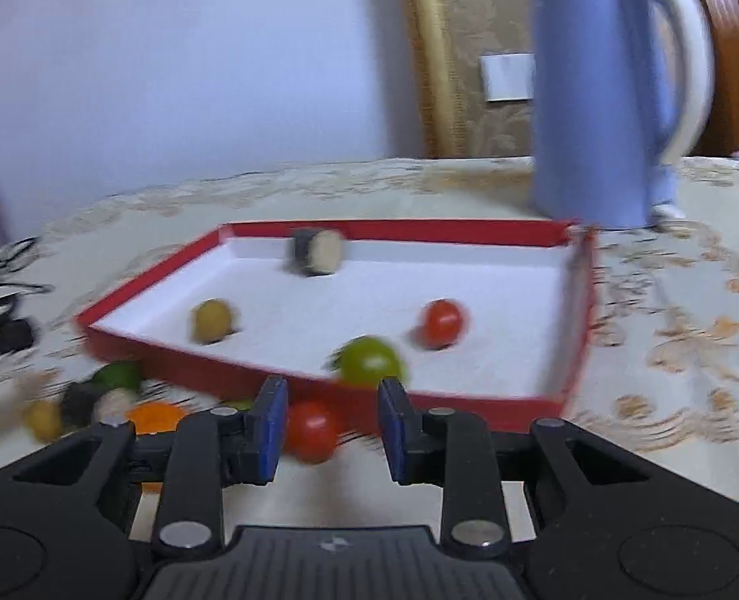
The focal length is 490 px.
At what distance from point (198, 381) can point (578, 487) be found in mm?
234

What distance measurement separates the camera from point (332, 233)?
386 mm

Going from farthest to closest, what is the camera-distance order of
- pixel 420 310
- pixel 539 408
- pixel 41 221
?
pixel 41 221
pixel 420 310
pixel 539 408

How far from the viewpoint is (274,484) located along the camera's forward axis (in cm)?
20.7

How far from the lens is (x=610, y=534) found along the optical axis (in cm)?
5.5

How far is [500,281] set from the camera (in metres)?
0.340

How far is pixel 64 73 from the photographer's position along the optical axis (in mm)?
985

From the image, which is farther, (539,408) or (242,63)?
(242,63)

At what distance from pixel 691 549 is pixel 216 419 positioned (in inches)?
3.36

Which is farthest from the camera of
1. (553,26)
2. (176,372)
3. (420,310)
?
(553,26)

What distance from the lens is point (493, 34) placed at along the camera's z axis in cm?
83.7

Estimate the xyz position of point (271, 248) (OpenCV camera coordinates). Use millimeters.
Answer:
(-87, -46, 438)

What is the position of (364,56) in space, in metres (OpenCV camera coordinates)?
(-0.004, -0.508, 0.959)

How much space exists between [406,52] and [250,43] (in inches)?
13.28

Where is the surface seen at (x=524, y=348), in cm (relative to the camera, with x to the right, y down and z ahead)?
(8.7, 2.8, 26.9)

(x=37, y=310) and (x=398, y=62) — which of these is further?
(x=398, y=62)

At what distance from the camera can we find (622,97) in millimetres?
351

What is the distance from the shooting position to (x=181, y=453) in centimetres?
7.7

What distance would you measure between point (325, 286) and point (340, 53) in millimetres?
773

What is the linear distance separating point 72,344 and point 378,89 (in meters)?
0.845

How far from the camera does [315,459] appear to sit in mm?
211

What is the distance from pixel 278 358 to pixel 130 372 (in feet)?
0.295
